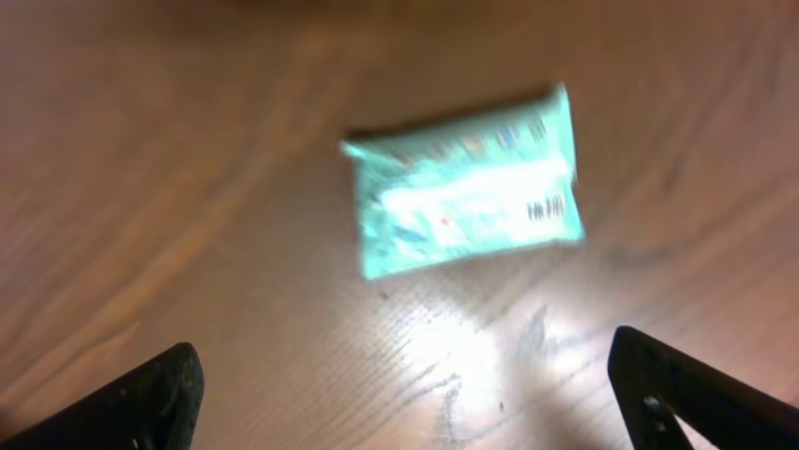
Question: Exercise: find the lateral displacement from the fingertips to the teal packet.
1. 3.7 centimeters to the right
2. 3.7 centimeters to the left
Answer: 1

Question: Forward gap along the tool axis between gripper tips and the teal packet?
1. 14.1 centimeters
2. 23.7 centimeters
Answer: 1

